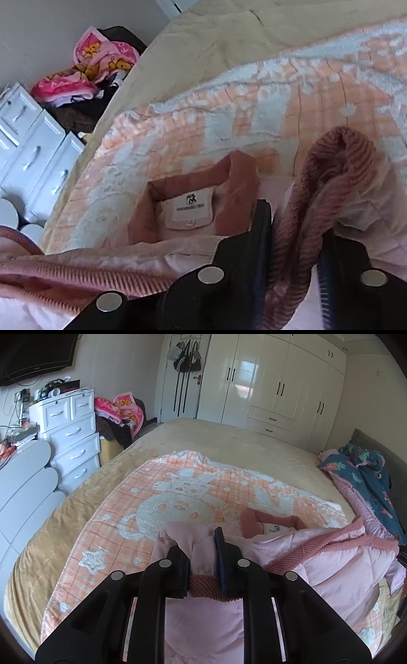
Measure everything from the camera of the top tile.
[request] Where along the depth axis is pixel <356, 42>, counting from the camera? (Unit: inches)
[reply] 19.8 inches, roughly.
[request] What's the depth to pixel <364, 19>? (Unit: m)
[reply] I'd say 0.547 metres.
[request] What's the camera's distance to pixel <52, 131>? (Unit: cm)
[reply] About 168.3 centimetres from the camera.
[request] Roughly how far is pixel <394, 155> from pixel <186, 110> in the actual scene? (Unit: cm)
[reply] Looks like 45.6 centimetres.
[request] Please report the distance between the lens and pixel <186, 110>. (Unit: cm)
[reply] It's 69.5 centimetres away.
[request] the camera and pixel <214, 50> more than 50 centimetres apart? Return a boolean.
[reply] True
